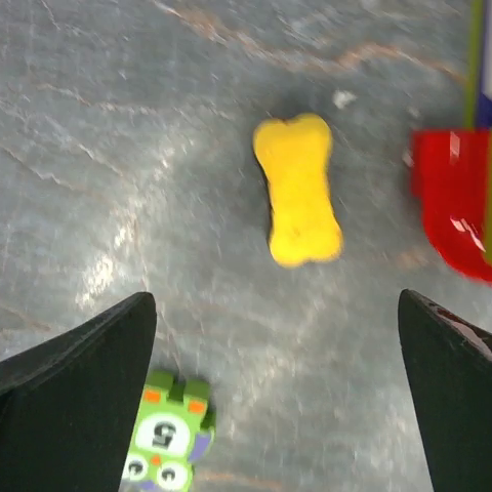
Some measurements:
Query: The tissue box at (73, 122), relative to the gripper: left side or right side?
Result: not in this picture
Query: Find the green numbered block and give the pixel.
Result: (165, 441)
